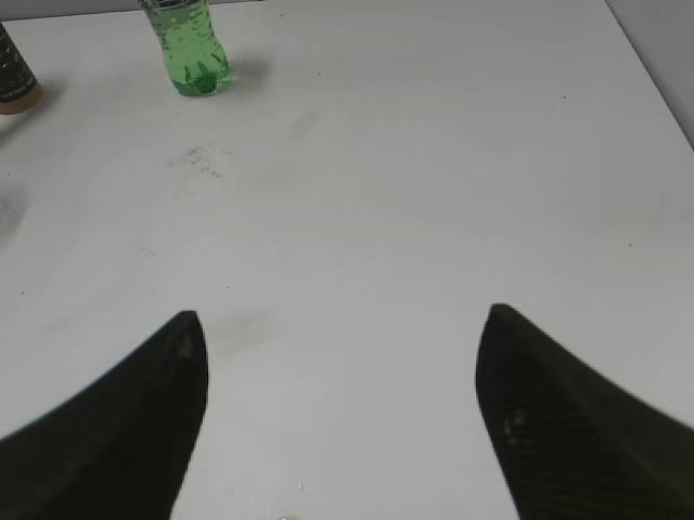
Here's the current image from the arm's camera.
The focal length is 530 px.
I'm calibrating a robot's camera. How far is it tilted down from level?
Approximately 56°.

